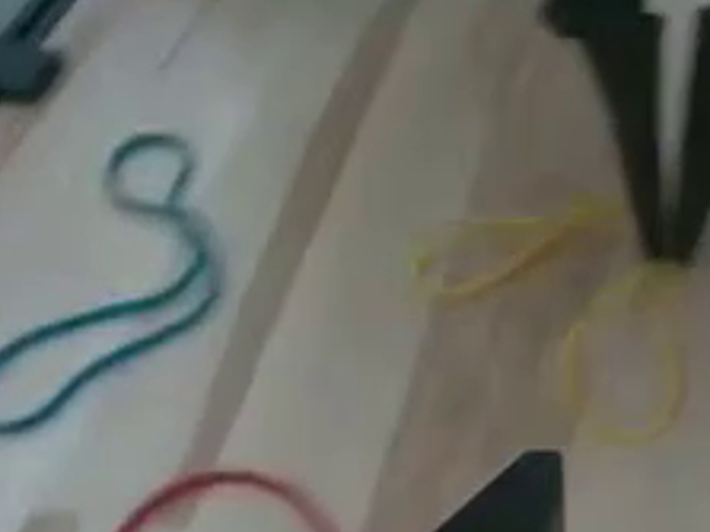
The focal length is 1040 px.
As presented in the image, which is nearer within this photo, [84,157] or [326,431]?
[326,431]

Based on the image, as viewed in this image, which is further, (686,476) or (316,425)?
(316,425)

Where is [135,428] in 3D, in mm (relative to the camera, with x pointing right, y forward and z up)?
(-57, 291, -44)

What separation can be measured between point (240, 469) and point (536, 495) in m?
0.190

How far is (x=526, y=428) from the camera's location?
0.263 metres

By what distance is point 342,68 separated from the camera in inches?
15.14

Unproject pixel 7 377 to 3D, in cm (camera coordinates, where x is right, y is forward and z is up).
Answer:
(-9.5, 31.4, -3.2)

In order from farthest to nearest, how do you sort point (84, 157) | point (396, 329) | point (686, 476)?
point (84, 157), point (396, 329), point (686, 476)

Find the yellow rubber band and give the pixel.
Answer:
(536, 253)

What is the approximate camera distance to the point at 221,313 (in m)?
0.313

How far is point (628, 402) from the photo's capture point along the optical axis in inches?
10.24

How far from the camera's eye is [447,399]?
274 mm

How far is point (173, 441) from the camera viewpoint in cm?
28.5

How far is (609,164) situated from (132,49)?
19.4 centimetres

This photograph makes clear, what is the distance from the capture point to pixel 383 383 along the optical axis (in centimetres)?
28.3

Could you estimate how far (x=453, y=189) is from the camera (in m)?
0.329

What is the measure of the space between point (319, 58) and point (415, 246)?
0.350 ft

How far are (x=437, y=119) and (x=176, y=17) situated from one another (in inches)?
5.10
